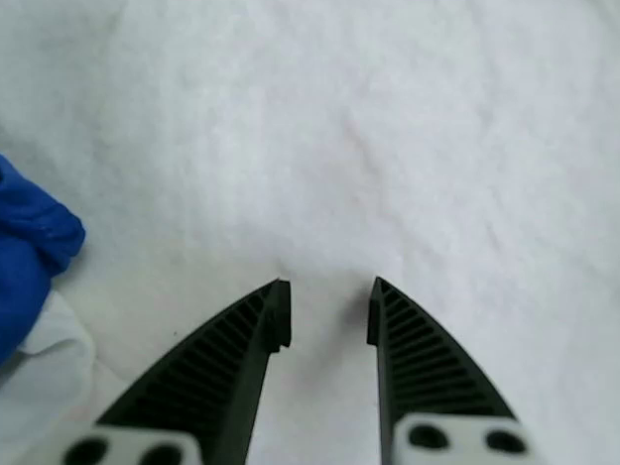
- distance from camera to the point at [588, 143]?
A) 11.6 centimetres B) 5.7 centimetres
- A
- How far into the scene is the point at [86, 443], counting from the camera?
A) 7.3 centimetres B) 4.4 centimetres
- A
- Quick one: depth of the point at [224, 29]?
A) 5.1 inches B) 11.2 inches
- A
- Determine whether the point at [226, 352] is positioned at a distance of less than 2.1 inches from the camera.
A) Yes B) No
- B
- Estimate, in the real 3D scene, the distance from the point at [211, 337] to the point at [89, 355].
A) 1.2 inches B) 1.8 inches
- B
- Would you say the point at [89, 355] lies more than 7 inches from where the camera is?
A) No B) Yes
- A
